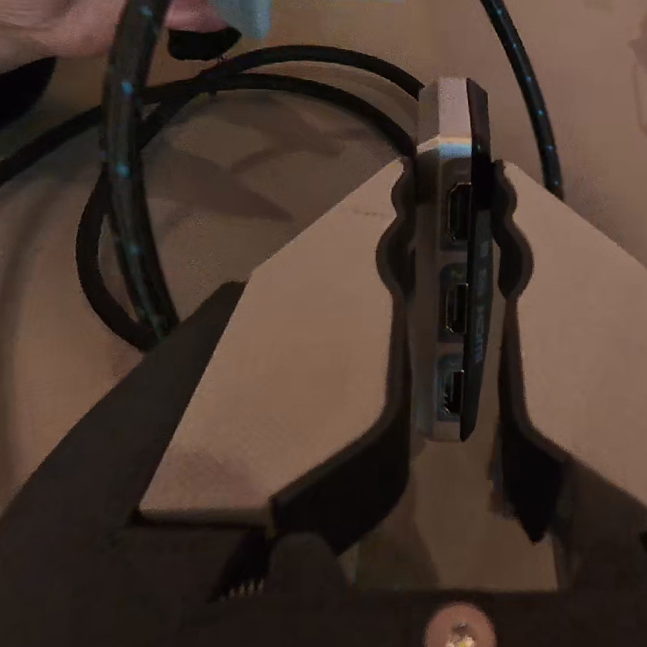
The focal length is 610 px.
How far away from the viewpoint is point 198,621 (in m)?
0.059

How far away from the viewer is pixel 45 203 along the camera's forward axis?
28.2 cm

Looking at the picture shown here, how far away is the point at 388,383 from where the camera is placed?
80mm

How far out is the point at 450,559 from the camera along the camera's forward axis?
192mm

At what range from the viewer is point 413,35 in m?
0.306

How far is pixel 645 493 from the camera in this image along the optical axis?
0.063 meters
